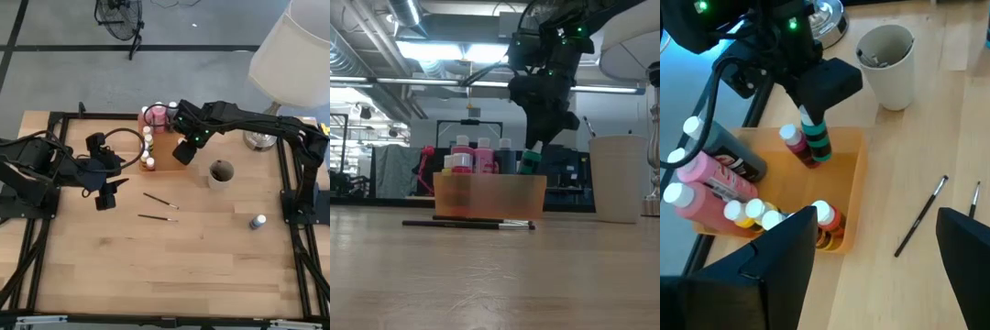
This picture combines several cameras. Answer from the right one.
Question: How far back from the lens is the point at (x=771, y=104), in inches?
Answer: 24.4 in

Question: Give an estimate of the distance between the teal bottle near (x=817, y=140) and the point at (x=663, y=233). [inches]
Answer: 63.0 in

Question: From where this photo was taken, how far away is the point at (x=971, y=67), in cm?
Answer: 49.0 cm

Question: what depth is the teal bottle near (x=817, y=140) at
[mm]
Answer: 424 mm

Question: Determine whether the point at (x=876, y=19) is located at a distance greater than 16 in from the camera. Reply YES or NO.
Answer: YES

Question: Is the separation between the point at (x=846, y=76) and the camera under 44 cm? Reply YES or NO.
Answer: YES

